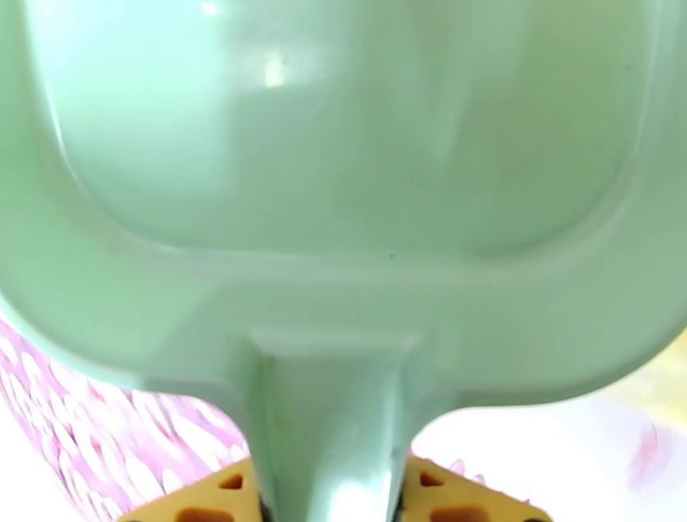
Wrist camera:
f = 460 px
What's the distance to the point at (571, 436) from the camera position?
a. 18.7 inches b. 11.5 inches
b
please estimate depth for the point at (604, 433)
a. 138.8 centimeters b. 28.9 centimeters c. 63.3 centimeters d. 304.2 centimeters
b
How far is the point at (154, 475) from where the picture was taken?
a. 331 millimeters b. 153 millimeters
a
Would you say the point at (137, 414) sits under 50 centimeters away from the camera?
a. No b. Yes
b
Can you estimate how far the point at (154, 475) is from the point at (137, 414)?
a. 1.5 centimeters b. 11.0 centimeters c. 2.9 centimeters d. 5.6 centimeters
d
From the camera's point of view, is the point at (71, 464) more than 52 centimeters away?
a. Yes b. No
b
